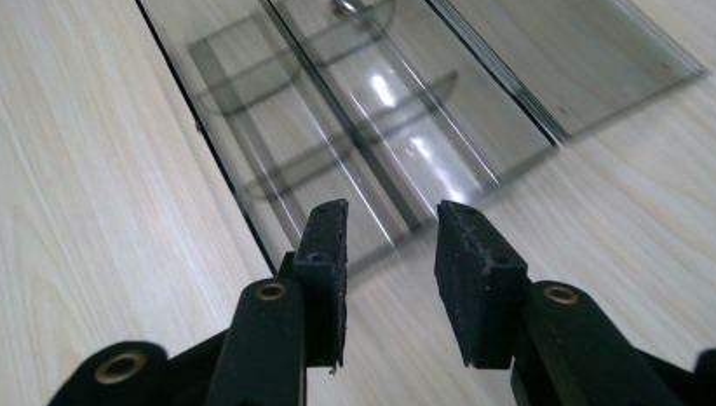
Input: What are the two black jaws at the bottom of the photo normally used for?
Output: Gripping and picking up objects
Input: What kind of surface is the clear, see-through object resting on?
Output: A light wood-grain surface
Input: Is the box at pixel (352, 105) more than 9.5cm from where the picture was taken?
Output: Yep.
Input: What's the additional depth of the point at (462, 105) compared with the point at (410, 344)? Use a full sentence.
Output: The depth of the point at (462, 105) exceeds that of the point at (410, 344) by 3.6cm.
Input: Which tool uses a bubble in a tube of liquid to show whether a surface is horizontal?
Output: A spirit level
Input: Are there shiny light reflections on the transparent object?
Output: Yes
